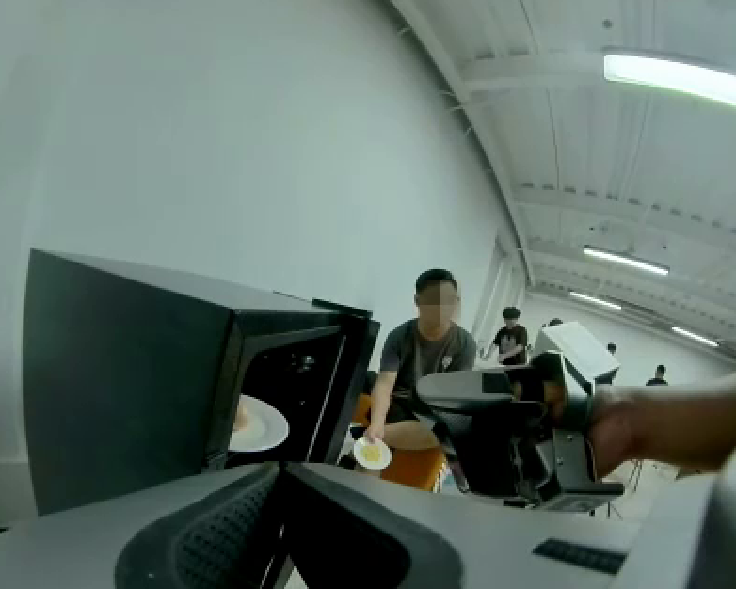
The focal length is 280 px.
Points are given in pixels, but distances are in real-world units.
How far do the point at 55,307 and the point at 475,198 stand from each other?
321.5cm

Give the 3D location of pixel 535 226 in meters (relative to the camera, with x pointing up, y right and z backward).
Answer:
(1.073, 2.666, -4.469)

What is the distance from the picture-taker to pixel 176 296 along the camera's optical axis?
16.0cm

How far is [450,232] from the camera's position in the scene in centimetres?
253.6

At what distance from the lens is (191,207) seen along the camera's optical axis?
0.780 meters

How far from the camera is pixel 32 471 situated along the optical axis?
0.636 ft

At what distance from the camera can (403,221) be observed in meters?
1.870

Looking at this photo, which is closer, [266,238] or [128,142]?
[128,142]

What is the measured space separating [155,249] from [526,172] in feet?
12.287

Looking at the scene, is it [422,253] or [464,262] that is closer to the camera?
[422,253]

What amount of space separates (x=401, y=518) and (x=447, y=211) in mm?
2524

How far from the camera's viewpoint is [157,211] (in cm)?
69.0

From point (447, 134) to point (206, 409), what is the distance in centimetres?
253.7

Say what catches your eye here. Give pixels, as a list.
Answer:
- white plate (258, 428)

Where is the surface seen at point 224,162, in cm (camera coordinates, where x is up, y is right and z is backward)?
(46.7, -45.8, -84.7)

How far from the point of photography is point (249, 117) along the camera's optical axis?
885 mm

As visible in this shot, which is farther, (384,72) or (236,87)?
(384,72)

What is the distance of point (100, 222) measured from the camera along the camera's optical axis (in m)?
0.555
